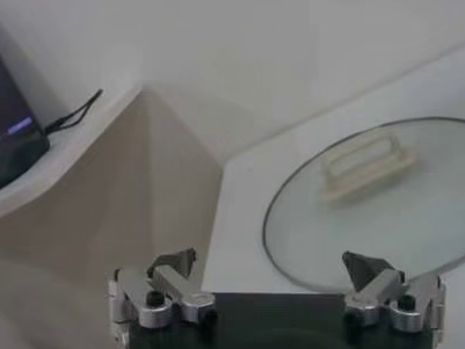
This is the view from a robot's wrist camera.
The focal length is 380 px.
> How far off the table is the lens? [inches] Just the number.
10.7
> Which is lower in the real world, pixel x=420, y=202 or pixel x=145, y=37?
pixel x=420, y=202
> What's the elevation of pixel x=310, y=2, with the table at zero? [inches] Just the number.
6.8
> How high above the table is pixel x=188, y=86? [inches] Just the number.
5.7
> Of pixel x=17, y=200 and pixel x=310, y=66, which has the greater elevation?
pixel x=17, y=200
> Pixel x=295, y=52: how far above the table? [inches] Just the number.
4.5
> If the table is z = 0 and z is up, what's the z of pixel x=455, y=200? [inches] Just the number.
0.0
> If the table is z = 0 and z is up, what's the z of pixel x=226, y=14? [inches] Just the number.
8.6
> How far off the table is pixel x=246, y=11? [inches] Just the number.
8.2
